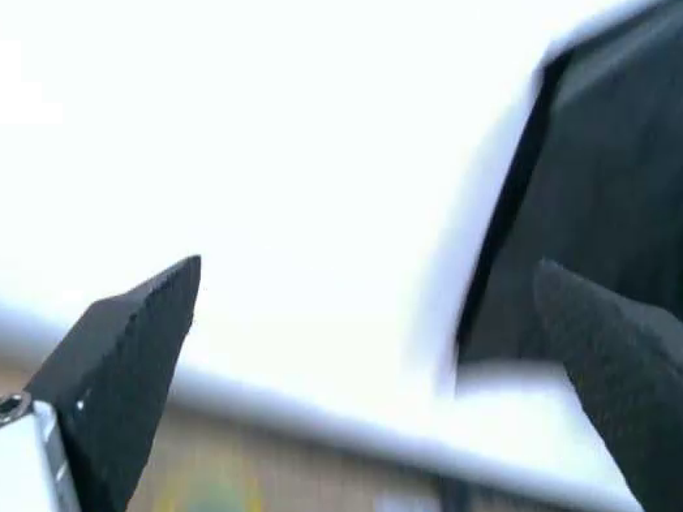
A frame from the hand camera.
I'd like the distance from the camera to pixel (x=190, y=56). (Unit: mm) 393 millimetres
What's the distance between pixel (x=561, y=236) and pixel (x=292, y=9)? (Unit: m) 0.297 metres
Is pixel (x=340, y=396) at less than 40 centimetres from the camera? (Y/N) N
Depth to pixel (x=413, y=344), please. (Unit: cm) 53.3 centimetres
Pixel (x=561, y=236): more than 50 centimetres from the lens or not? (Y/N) N
